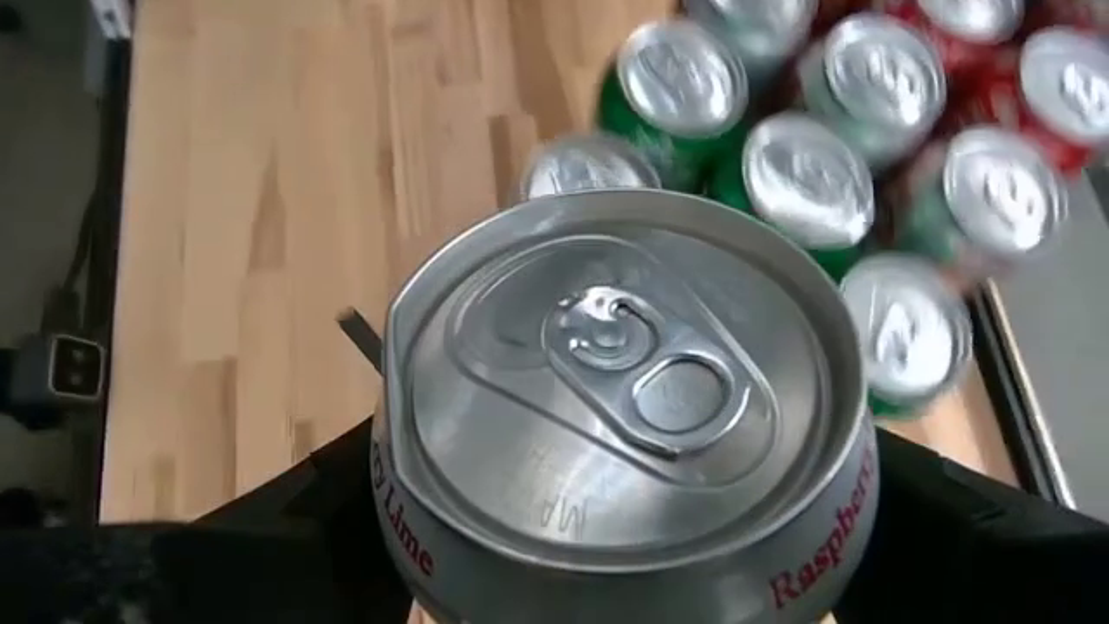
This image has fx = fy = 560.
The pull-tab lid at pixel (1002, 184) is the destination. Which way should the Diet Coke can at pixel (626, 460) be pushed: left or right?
Right

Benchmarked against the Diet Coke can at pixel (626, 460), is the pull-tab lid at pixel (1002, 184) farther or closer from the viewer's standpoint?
Farther

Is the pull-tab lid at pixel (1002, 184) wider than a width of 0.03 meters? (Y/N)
Y

